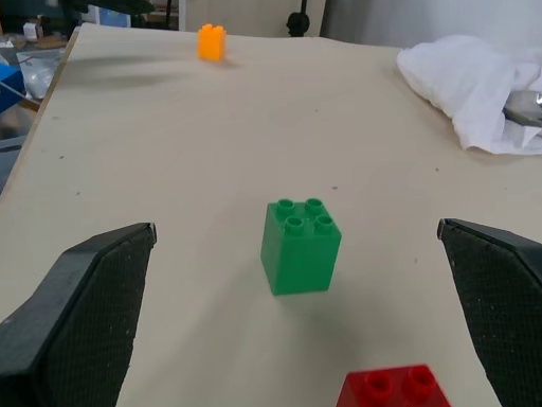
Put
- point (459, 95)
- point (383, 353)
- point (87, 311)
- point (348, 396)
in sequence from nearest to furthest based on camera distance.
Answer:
1. point (87, 311)
2. point (348, 396)
3. point (383, 353)
4. point (459, 95)

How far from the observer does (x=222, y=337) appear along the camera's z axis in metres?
0.196

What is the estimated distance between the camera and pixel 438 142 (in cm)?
44.2

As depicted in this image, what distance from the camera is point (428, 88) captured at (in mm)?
536

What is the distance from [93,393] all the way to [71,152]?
11.85 inches

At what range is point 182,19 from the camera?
1071 mm

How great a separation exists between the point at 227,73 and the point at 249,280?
1.303 feet

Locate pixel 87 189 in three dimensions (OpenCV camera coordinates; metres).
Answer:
(-0.126, -0.010, 0.291)

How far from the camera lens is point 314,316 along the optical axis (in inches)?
8.42

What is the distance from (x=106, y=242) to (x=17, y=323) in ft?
0.079

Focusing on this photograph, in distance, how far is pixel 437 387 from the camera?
142 millimetres

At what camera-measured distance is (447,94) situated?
1.635 ft

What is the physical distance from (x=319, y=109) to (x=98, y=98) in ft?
0.780

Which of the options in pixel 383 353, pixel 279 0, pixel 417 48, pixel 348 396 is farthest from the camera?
pixel 279 0

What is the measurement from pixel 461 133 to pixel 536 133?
4.15 inches

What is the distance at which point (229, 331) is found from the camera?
7.84 inches

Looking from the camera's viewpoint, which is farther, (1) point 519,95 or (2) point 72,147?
(1) point 519,95

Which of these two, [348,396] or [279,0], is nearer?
[348,396]

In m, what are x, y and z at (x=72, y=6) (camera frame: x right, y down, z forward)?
(-0.213, -0.211, 0.448)

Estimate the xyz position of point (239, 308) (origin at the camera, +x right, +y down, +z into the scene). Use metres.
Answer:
(-0.016, 0.053, 0.212)

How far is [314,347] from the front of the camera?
197 mm

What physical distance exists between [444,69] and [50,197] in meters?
0.498

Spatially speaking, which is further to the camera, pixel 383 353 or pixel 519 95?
pixel 519 95
